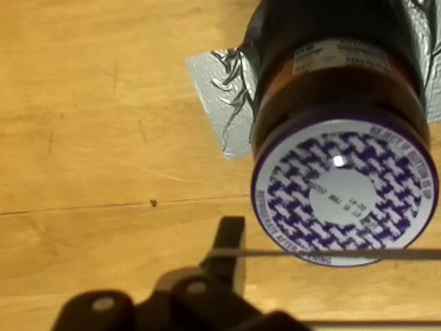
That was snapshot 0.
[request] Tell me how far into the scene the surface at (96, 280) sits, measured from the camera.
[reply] Approximately 41.3 cm
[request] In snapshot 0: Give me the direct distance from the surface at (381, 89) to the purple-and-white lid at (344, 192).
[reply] Approximately 4.0 cm
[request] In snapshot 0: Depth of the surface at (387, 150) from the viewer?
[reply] Approximately 16.7 cm
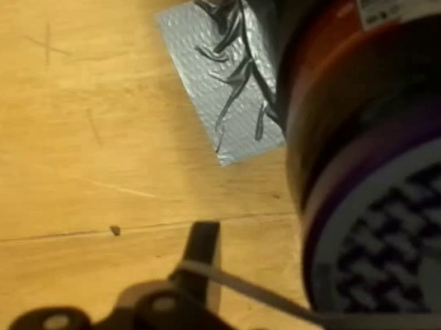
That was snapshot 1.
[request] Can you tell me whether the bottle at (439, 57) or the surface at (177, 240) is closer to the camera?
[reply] The bottle at (439, 57)
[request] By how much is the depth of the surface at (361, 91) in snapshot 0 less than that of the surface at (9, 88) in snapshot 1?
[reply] 6.7 cm
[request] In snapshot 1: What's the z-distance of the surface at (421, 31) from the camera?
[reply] Approximately 11.5 cm
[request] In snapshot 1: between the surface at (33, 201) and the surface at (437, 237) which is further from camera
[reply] The surface at (33, 201)
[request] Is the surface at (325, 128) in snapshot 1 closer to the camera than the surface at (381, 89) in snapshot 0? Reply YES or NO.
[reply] YES
